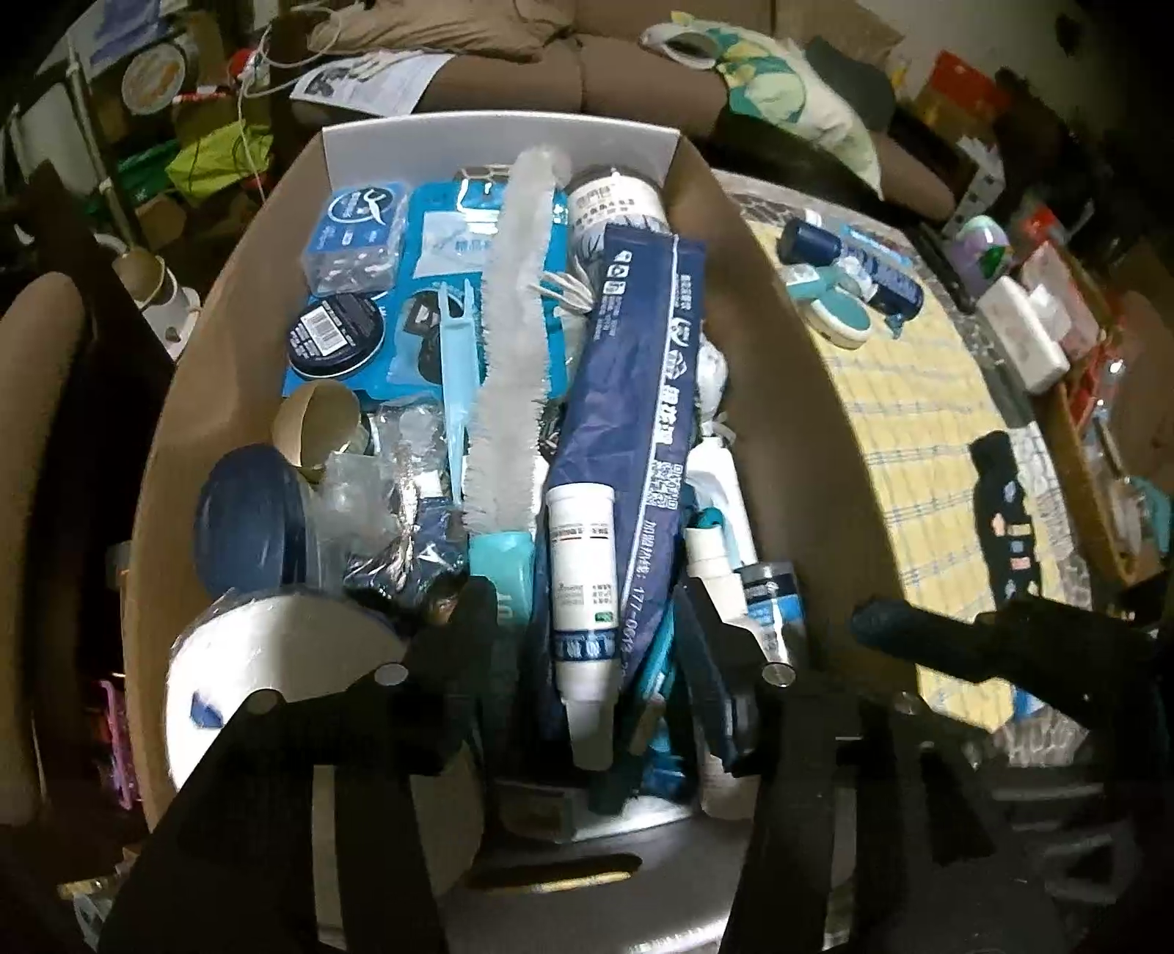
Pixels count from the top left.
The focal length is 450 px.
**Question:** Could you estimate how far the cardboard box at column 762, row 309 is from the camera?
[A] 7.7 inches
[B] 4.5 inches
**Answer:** A

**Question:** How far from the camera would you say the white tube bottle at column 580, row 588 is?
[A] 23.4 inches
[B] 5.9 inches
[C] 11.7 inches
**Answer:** B

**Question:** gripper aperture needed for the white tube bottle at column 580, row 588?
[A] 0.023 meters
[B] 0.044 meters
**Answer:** A

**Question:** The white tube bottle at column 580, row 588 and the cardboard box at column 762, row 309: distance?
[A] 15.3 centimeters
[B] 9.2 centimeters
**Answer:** A

